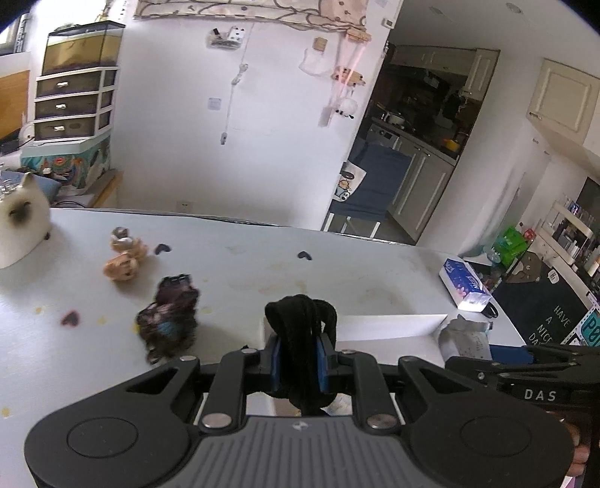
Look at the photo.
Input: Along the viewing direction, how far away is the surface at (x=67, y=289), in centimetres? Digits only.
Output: 30.1
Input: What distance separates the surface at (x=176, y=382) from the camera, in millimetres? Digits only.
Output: 77
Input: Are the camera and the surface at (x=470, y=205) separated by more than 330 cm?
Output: Nope.
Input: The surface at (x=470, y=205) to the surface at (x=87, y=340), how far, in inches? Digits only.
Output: 83.7
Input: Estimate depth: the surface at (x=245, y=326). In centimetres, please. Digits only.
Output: 36.3
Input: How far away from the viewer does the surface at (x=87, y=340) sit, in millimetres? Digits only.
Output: 264
